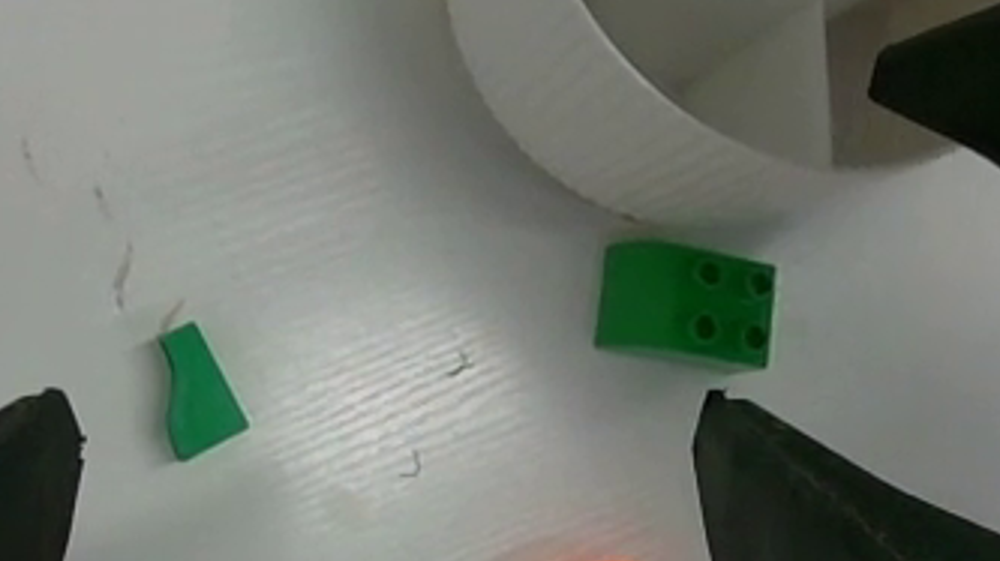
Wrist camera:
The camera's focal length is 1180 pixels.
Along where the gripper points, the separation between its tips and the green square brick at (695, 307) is 13.1 cm.
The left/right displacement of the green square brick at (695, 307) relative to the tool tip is 8.3 cm to the right.
